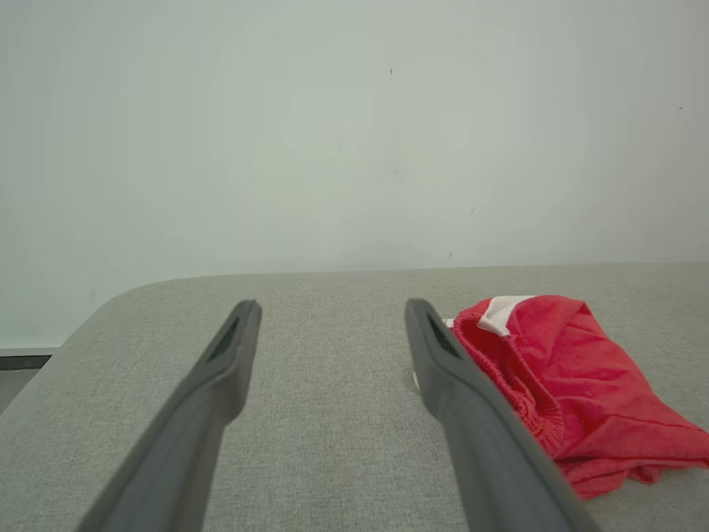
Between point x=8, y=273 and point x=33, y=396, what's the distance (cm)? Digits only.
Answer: 56.2
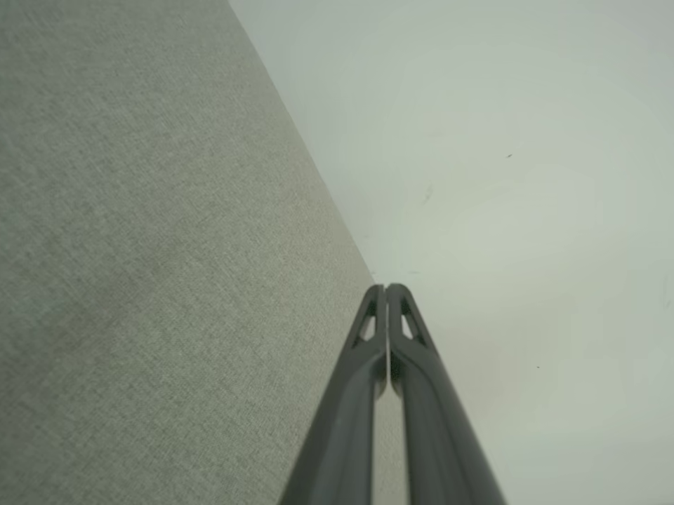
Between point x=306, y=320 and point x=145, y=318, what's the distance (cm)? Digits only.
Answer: 12.2
